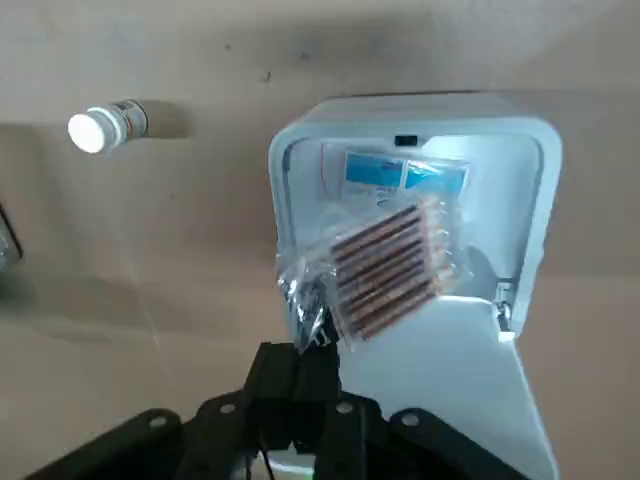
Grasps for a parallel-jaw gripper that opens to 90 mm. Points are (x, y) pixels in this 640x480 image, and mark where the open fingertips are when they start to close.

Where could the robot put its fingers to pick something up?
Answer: [[94, 91], [128, 156]]

